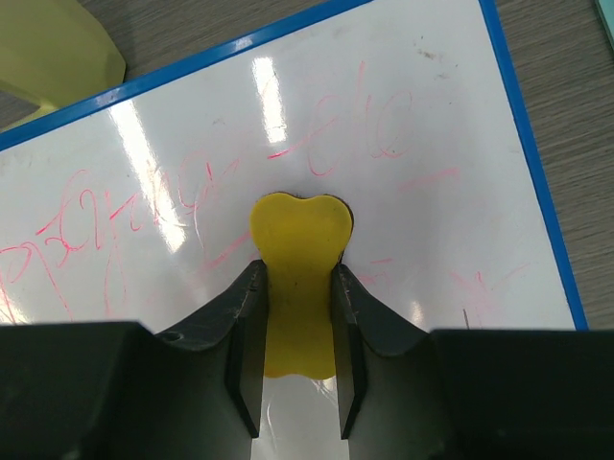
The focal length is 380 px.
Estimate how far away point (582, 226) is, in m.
0.21
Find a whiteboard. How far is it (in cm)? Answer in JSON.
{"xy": [163, 241], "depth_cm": 15.6}
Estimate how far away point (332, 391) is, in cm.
17.0
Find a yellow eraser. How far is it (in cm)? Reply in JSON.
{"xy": [301, 235], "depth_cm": 13.1}
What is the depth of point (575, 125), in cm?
21.4
